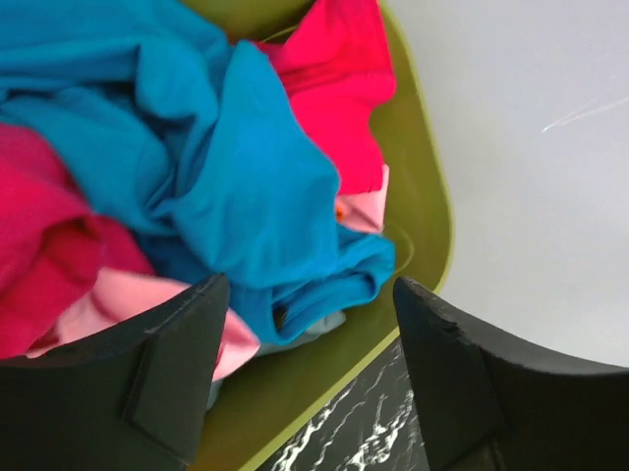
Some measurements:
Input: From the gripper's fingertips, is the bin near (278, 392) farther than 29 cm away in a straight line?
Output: nope
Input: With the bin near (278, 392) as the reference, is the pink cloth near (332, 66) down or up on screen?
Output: up
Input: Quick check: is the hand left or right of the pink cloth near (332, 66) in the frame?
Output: left
